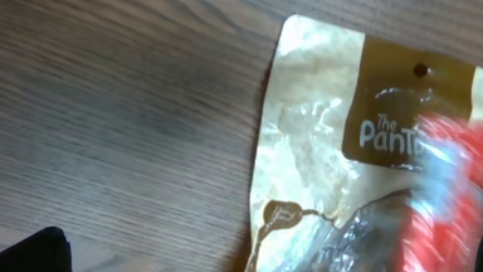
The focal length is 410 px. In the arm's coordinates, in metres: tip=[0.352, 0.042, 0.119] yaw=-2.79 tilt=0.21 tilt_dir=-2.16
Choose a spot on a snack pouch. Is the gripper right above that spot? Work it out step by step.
Snack pouch: pixel (355, 85)
Spot straight below the gripper: (221, 91)
Gap right in the image: about 0.070 m
Gap up in the image: about 0.004 m
Image right, in the arm's axes = (cos(yaw), sin(yaw)) = (cos(-2.79), sin(-2.79)) = (-0.939, -0.344)
Image up, in the arm's axes = (-sin(yaw), cos(yaw)) = (0.344, -0.939)
Move = gap right * image right + gap up * image up = 0.070 * (-0.939, -0.344) + 0.004 * (0.344, -0.939) = (-0.064, -0.028) m
Target = tip + move = (0.352, 0.042) + (-0.064, -0.028) = (0.288, 0.014) m
Length of the move = sqrt((-0.064)^2 + (-0.028)^2) = 0.070 m
Lined up (within 0.02 m)? 0.070 >= 0.02, so no
